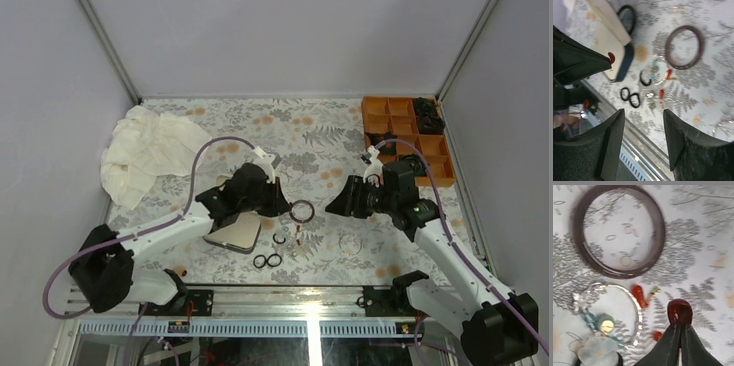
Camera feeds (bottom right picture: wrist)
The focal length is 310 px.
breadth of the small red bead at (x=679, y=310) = 1.1 centimetres
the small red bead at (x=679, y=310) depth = 14.2 centimetres
